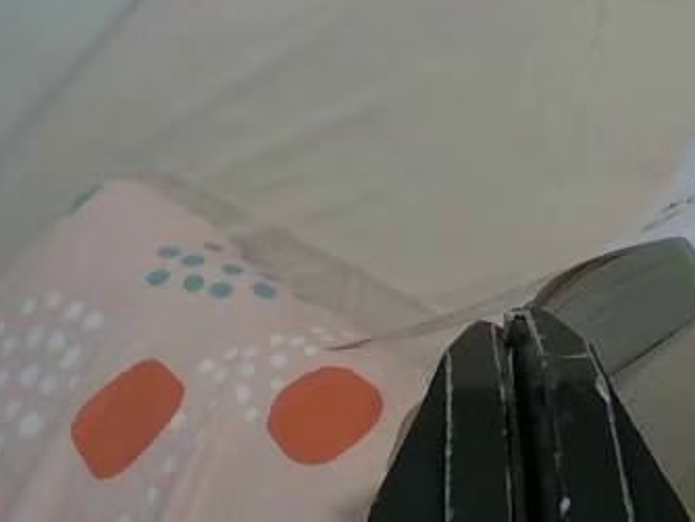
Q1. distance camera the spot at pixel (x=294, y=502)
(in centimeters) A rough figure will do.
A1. around 35 centimeters

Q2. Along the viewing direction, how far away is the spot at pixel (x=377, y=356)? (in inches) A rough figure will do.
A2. around 17 inches

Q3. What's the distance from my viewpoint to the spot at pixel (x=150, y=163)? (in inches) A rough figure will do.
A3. around 29 inches

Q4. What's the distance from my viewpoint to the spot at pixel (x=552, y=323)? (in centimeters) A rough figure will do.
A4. around 10 centimeters

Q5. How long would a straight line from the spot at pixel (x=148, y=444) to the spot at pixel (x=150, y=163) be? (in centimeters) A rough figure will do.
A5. around 38 centimeters

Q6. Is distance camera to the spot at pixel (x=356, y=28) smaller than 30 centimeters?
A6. no

